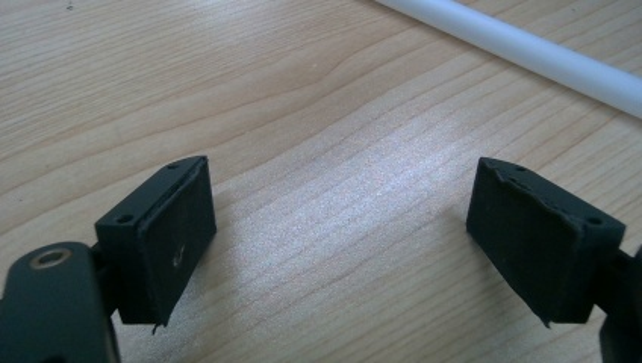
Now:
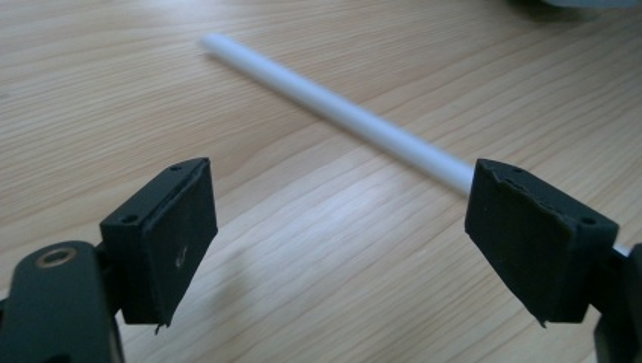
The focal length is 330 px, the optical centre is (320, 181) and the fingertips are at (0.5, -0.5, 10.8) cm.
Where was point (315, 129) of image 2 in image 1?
[413, 35]
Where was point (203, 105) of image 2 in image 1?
[281, 12]
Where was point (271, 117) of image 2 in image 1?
[359, 23]
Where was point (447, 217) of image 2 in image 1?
[576, 131]
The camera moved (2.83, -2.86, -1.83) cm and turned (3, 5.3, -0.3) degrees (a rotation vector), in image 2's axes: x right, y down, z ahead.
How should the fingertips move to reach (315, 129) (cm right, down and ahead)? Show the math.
Match in image 1: (413, 35)
Lens distortion: small
Corrected for the turn = (413, 35) rotated by (-3, -5.3, 0.3) degrees = (380, 58)
Disparity in y = 58 - 129 = -71 px
Pixels from centre = 58 - 181 = -123 px
Depth = (focal length * move down - pixels from centre * move ahead) / disparity = (330 * (-2.86) - (-123) * (-1.83)) / (-71) = (-943.8 - 225.09) / (-71) = -1168.89 / (-71) = 16.5 cm
Right of the camera = (x - centre x) * depth / focal length = (315 - 320) * 16.5 / 330 = -0.2 cm
Down from the camera = (y - centre y) * depth / focal length = (129 - 181) * 16.5 / 330 = -2.6 cm
From the fingertips = (right, down, depth) - fingertips = (-0.2, -2.6, 16.5) - (0.5, -0.5, 10.8) = (-0.7, -2.1, 5.7) cm
If I closed now, would that point be between the fingertips? no
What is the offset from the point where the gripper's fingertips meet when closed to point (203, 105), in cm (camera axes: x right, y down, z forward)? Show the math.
Match in image 1: (281, 12)
Lens distortion: small
Corrected for the turn = (281, 12) rotated by (-3, -5.3, 0.3) degrees = (252, 31)
Disparity in y = 31 - 105 = -74 px
Pixels from centre = 31 - 181 = -150 px
Depth = (focal length * move down - pixels from centre * move ahead) / disparity = (330 * (-2.86) - (-150) * (-1.83)) / (-74) = (-943.8 - 274.5) / (-74) = -1218.3 / (-74) = 16.5 cm
Right of the camera = (x - centre x) * depth / focal length = (203 - 320) * 16.5 / 330 = -5.8 cm
Down from the camera = (y - centre y) * depth / focal length = (105 - 181) * 16.5 / 330 = -3.8 cm
From the fingertips = (right, down, depth) - fingertips = (-5.8, -3.8, 16.5) - (0.5, -0.5, 10.8) = (-6.3, -3.3, 5.7) cm
If I closed now, would that point be between the fingertips? no
